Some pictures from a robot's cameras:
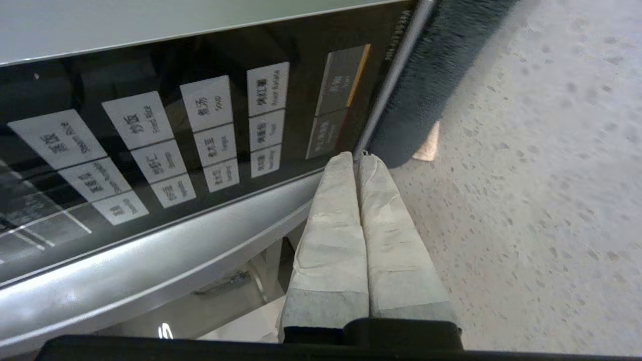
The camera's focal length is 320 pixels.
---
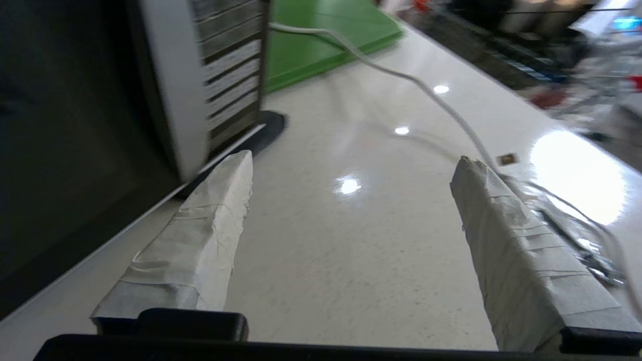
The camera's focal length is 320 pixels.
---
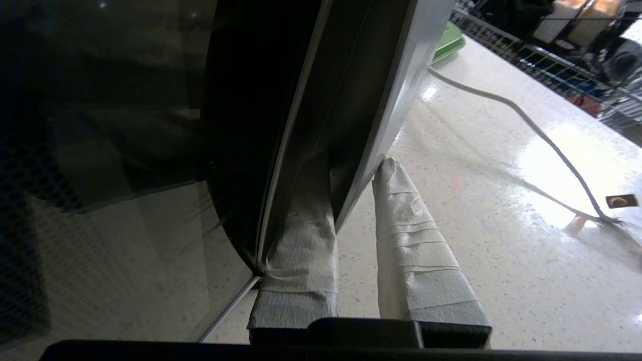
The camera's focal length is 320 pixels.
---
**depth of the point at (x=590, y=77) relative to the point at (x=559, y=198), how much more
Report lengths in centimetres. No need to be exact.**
46 centimeters.

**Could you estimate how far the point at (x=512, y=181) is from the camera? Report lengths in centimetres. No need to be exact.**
39 centimeters.

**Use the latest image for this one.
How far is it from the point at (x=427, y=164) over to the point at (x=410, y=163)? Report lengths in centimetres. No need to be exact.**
2 centimeters.

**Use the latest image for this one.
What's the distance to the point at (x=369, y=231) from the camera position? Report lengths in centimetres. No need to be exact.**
29 centimeters.

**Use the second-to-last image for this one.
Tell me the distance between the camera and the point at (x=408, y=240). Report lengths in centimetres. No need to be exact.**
39 centimeters.

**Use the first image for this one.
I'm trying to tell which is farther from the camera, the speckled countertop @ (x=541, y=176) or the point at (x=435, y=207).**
The point at (x=435, y=207).

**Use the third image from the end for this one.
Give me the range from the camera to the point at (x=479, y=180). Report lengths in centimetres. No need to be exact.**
15 centimeters.

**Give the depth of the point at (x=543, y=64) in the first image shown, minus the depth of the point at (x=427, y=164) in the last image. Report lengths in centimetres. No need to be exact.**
-26 centimeters.

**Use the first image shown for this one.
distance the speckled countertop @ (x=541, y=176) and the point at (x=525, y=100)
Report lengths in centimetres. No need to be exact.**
3 centimeters.

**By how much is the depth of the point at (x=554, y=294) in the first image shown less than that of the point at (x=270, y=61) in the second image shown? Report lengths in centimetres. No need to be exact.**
36 centimeters.

